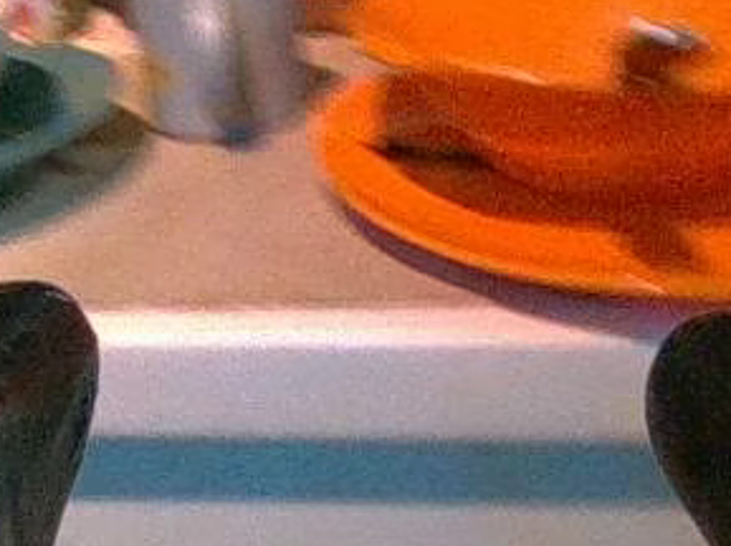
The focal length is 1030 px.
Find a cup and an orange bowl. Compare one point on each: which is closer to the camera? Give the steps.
Cup: at (218, 24), depth ≈ 40.7 cm
Orange bowl: at (636, 59), depth ≈ 26.4 cm
Depths: 26.4 < 40.7
Closer to the camera: orange bowl
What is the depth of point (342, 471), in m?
0.296
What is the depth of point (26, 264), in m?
0.338
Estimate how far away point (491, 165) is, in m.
0.350
